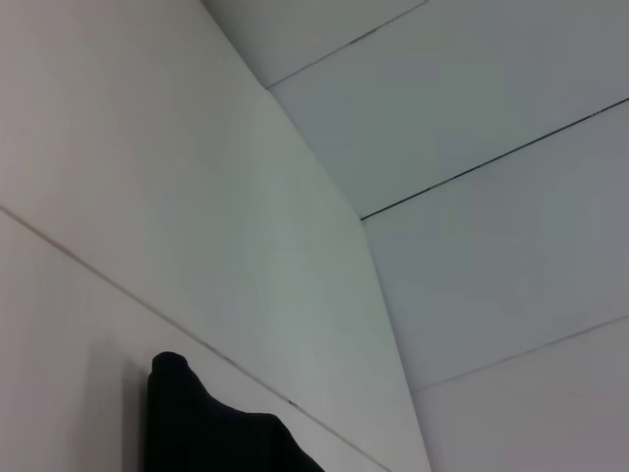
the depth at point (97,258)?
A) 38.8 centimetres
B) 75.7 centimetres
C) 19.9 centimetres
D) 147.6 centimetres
A) 38.8 centimetres

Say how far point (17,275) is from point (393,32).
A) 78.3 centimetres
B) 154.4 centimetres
A) 78.3 centimetres

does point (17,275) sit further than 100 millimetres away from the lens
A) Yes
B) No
A) Yes

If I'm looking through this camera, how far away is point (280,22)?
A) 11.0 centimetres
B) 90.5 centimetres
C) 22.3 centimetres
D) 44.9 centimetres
B) 90.5 centimetres

